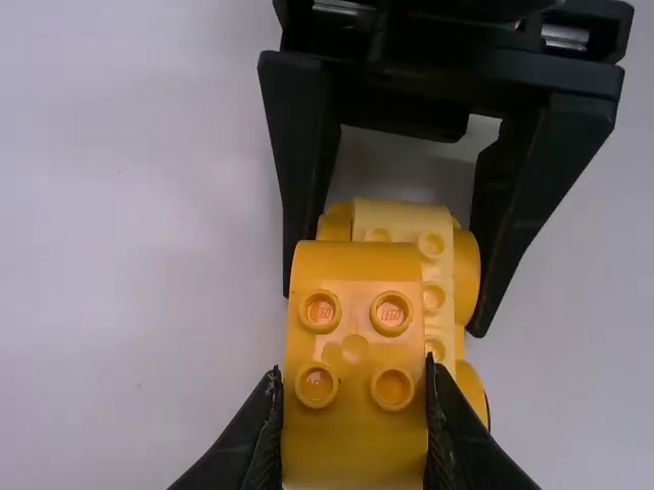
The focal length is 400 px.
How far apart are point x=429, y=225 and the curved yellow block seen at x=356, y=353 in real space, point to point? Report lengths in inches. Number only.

2.2

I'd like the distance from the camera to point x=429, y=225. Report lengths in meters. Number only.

0.128

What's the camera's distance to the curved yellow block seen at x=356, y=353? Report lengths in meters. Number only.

0.091

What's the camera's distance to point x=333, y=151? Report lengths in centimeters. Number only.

16.2

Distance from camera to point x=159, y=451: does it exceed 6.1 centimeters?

Yes.

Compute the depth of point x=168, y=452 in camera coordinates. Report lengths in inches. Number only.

5.3

